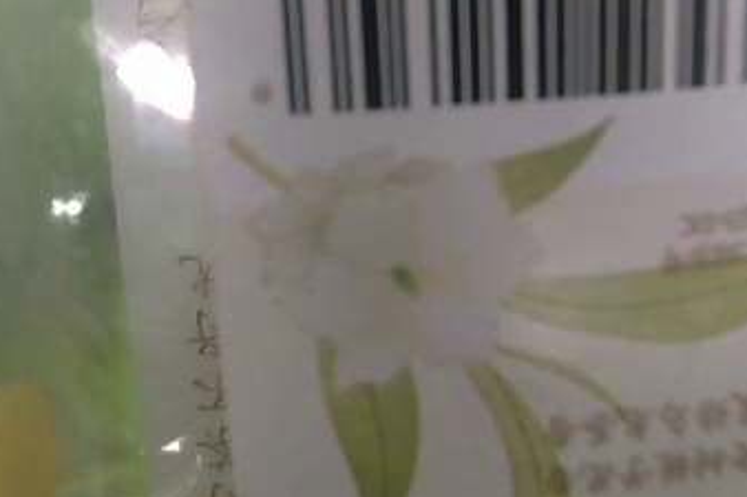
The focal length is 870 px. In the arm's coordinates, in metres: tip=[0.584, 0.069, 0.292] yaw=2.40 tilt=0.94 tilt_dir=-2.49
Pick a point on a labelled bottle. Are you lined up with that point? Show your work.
Labelled bottle: at (560, 255)
Spot straight below the gripper: (361, 446)
Error right in the picture ≈ 0.002 m
Error up in the picture ≈ 0.006 m
Picture right, in the arm's axes = (cos(yaw), sin(yaw)) = (cos(2.40), sin(2.40)) = (-0.737, 0.675)
Picture up, in the arm's axes = (-sin(yaw), cos(yaw)) = (-0.675, -0.737)
Move = error right * picture right + error up * picture up = 0.002 * (-0.737, 0.675) + 0.006 * (-0.675, -0.737) = (-0.006, -0.003) m
Target = tip + move = (0.584, 0.069) + (-0.006, -0.003) = (0.578, 0.066) m
Distance to move = sqrt((-0.006)^2 + (-0.003)^2) = 0.007 m
Lined up (within 0.02 m)? 0.007 < 0.02, so yes
